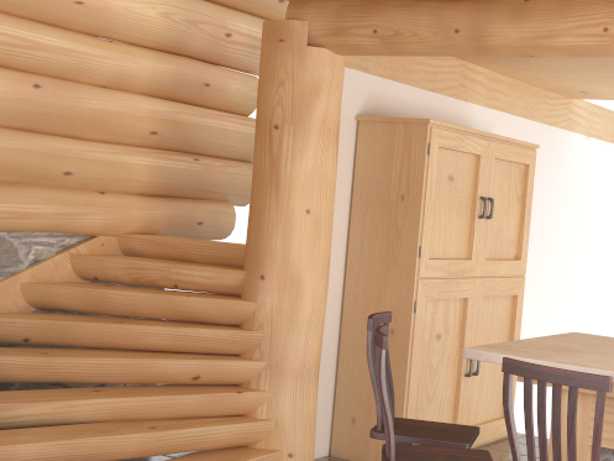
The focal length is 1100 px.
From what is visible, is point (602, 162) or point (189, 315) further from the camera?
point (602, 162)

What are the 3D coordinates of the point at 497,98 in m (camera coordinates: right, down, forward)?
(1.66, -1.16, 9.47)

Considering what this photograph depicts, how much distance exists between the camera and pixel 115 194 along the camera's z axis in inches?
300

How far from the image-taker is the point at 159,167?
7.87 metres

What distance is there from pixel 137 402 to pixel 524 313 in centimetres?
492

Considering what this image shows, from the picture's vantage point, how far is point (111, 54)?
293 inches

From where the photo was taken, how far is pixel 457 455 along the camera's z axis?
13.7 feet

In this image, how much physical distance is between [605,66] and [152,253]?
375 centimetres

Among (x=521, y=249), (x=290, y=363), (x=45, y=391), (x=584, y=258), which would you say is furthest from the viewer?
(x=584, y=258)

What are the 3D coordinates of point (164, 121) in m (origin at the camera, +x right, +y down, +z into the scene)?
(-0.99, -0.76, 7.87)

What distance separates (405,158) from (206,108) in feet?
5.80

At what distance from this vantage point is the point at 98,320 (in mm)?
6963

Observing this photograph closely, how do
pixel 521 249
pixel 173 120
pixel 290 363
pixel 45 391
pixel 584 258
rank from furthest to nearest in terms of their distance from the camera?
pixel 584 258 > pixel 521 249 > pixel 173 120 > pixel 290 363 > pixel 45 391

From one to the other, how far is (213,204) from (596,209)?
5.03 metres

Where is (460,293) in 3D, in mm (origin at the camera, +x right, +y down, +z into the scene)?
(1114, 459, 7909)

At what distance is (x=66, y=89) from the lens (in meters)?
7.20

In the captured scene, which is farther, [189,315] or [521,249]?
[521,249]

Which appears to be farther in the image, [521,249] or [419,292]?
[521,249]

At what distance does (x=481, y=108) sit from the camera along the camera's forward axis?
9254 millimetres

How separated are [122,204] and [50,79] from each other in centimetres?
99

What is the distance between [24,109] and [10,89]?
0.15 meters

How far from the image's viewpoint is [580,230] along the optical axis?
37.2ft

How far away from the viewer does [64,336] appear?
269 inches
